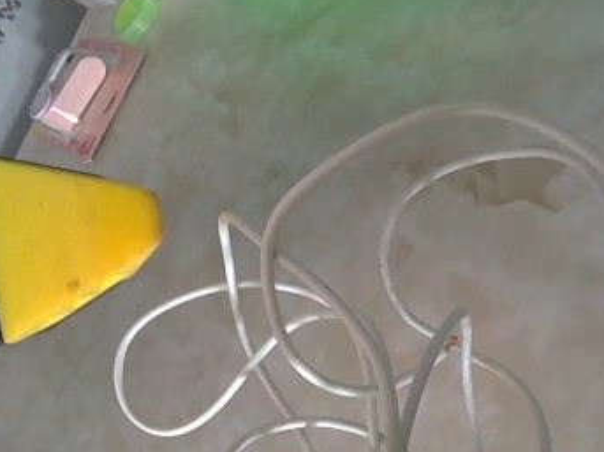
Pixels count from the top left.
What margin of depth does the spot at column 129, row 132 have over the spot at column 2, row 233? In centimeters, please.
37.2
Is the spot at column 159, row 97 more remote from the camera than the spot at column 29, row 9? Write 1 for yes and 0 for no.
0
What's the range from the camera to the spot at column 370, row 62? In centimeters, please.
35.0
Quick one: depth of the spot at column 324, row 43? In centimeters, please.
38.3
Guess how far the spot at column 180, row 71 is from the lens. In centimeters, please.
49.2
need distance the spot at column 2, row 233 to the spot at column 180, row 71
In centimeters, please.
37.2
